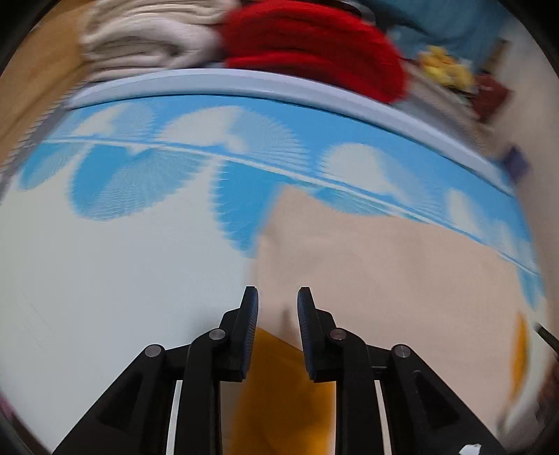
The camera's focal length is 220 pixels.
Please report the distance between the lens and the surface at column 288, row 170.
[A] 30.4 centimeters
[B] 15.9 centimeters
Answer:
[A] 30.4 centimeters
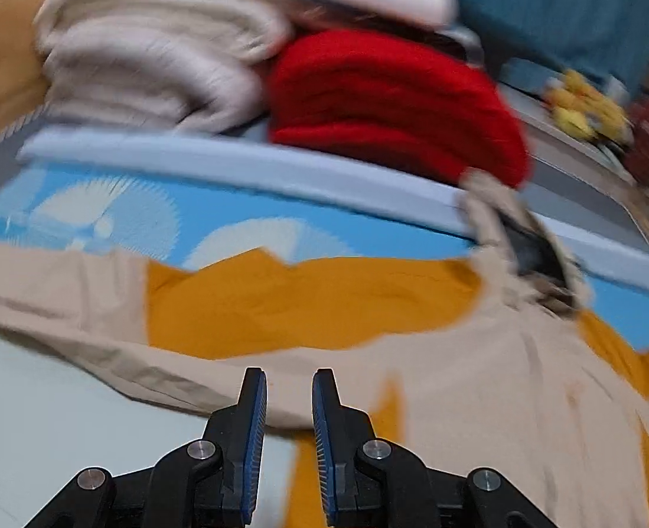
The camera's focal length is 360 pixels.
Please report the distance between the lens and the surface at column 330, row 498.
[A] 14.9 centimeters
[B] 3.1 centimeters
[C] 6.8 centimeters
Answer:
[C] 6.8 centimeters
